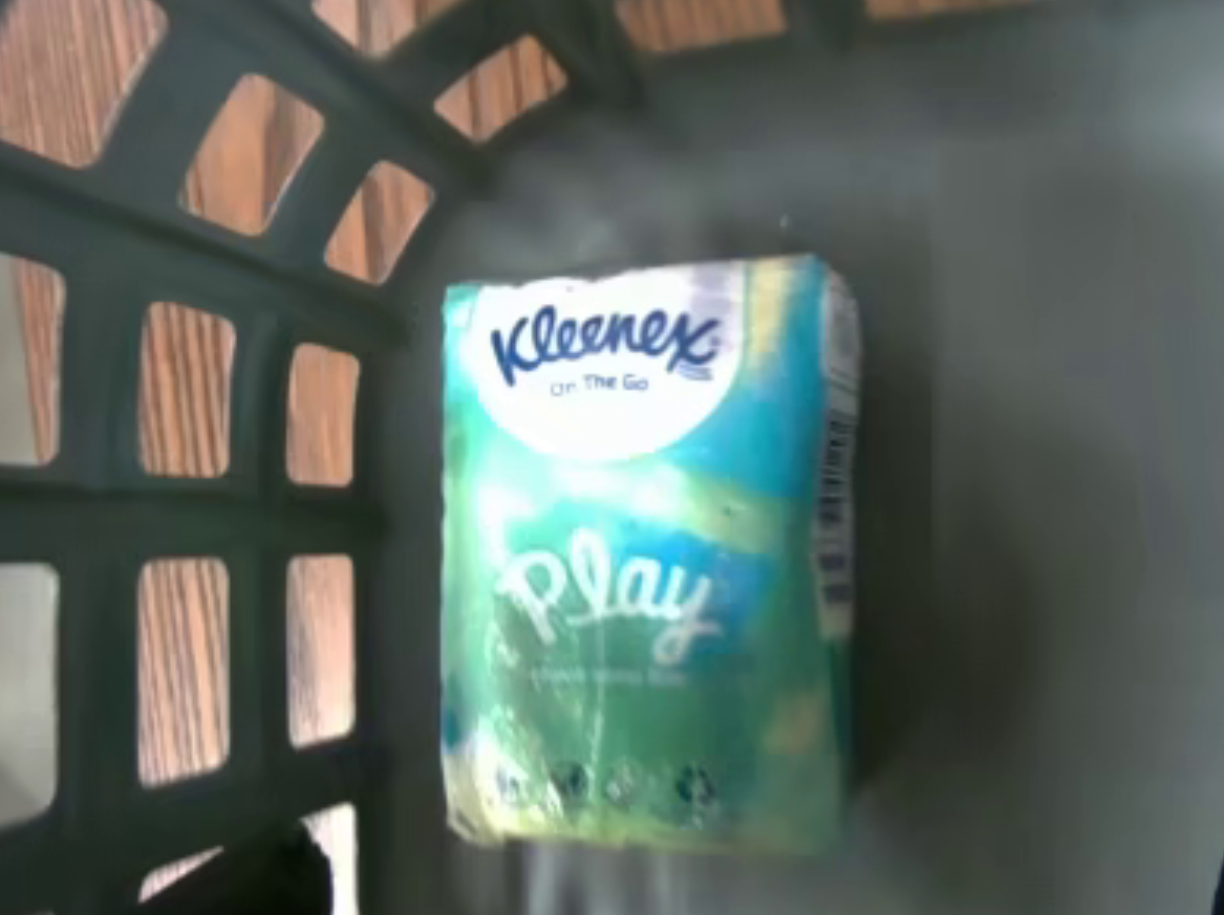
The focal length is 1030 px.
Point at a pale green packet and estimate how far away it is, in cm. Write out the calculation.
Position in the image: (649, 388)
Edges: (646, 843), (652, 271)
Apparent size = √((652 - 646)² + (843 - 271)²) = 572 px
Physical size ≈ 7.1 cm
Distance = focal length · physical size / apparent size = 1030 · 7.1 / 572 = 12.8 cm
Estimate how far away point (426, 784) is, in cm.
15.1
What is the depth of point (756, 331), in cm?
12.5
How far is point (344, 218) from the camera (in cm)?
13.5
